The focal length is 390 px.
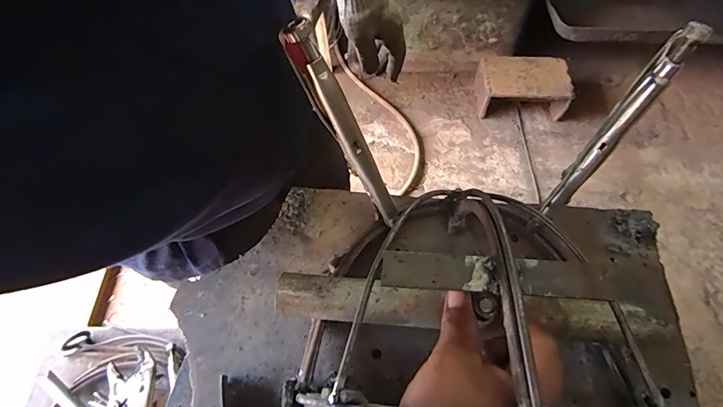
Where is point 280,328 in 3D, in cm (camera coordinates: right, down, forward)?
(-6.6, 10.1, 32.0)

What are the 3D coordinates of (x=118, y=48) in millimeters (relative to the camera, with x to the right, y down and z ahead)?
(-160, -102, 259)

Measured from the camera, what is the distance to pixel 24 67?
0.234 metres

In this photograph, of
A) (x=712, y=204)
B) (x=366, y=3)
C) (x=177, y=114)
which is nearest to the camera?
(x=177, y=114)

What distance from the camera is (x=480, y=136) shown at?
1448 millimetres

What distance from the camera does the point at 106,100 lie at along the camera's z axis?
0.851 ft

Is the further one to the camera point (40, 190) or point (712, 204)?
point (712, 204)

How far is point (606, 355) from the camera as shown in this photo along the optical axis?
0.314 meters

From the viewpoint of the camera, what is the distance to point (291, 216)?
0.358 m

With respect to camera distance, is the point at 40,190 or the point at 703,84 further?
the point at 703,84

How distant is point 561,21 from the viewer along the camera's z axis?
1.337 meters

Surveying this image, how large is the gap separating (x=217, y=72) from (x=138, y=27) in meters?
0.054

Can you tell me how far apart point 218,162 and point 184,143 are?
0.026 m

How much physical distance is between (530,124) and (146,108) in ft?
4.821

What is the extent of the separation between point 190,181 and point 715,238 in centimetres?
165.5

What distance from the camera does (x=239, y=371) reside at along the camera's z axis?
30.4 centimetres

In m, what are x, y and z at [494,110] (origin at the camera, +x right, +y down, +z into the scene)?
(0.515, -0.360, 1.524)

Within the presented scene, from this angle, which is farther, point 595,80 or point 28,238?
point 595,80

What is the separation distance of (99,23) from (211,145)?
3.94 inches

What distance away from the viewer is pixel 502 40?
4.963 ft

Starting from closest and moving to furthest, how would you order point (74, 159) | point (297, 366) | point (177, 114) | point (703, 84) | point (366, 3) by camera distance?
point (74, 159) < point (177, 114) < point (297, 366) < point (366, 3) < point (703, 84)

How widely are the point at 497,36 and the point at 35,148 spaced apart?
1.573 metres

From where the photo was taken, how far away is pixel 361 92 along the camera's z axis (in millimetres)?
1525
